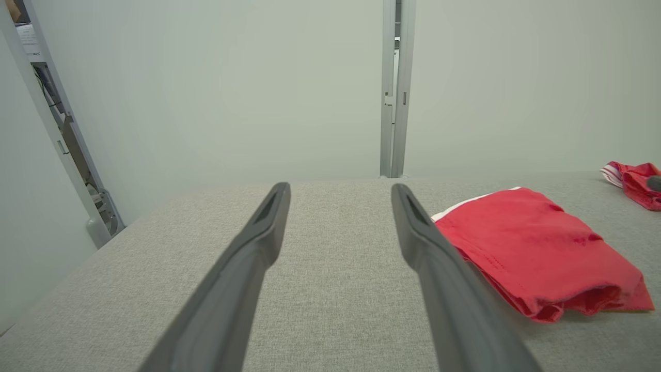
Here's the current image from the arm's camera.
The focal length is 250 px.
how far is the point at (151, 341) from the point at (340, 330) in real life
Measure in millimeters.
About 181 mm.

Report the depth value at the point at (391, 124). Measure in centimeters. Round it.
About 77 cm.

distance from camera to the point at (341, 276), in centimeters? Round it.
About 28 cm.

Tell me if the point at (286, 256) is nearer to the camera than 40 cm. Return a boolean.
True

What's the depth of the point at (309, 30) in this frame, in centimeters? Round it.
About 67 cm.

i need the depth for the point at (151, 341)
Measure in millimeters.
About 231 mm.

